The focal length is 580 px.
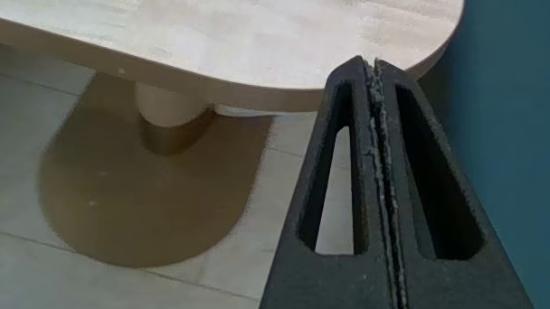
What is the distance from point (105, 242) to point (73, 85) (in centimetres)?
36.7

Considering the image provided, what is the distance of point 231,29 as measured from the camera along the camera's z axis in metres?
0.34

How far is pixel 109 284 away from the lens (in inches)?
38.55

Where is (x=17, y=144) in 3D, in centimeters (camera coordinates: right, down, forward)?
(-46.9, -2.1, 110.6)

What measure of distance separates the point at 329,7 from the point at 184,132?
2.478 ft

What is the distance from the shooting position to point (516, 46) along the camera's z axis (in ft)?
2.87

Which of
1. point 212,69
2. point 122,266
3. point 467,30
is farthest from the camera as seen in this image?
point 122,266

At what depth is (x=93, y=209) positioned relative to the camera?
1.04 metres

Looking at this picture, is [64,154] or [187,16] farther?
[64,154]

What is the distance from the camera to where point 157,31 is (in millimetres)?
330

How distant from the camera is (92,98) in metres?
1.18

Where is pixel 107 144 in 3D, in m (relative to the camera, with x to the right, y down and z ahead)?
(-0.311, -0.021, 1.120)

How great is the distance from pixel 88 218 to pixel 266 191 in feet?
1.04

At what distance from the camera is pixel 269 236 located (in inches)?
42.23

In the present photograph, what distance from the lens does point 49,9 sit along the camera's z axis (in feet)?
1.07

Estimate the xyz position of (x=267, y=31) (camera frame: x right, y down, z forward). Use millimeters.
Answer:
(-4, -74, 345)

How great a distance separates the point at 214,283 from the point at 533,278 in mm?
536

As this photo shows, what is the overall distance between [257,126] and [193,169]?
0.17m

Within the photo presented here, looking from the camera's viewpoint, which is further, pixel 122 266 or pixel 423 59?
pixel 122 266

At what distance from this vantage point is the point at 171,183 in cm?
108.7

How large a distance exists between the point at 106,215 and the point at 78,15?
755 millimetres

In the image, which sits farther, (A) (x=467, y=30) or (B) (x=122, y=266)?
(B) (x=122, y=266)

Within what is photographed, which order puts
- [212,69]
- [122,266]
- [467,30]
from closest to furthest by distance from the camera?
[212,69], [467,30], [122,266]
